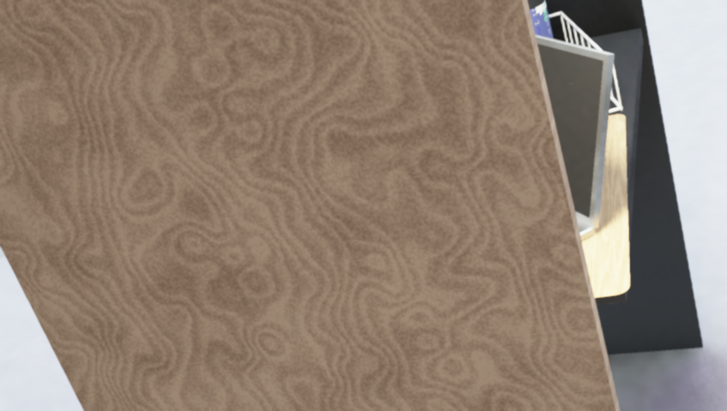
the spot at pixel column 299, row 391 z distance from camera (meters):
0.94
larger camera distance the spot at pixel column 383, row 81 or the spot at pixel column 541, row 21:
spot at pixel column 541, row 21
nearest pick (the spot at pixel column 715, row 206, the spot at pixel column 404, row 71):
spot at pixel column 404, row 71
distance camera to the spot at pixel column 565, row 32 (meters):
1.78
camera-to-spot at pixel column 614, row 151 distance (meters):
1.39
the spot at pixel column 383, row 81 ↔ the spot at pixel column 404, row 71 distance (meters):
0.02
